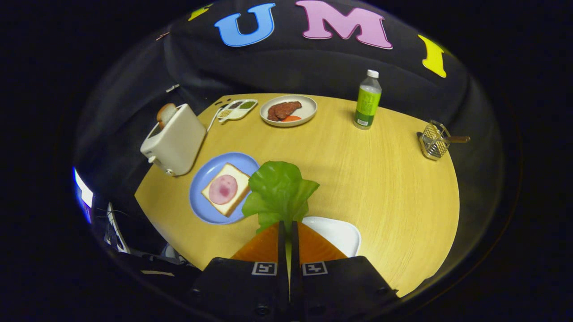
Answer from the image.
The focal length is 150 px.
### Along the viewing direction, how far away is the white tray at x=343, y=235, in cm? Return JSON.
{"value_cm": 23.8}

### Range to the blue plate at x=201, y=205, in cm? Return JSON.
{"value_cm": 29.0}

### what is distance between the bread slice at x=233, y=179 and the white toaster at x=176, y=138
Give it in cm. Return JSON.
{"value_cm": 22.9}

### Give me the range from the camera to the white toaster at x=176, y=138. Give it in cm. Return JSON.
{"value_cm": 31.1}

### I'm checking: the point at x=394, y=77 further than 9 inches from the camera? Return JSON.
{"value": true}

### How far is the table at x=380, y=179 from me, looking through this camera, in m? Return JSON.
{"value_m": 0.296}

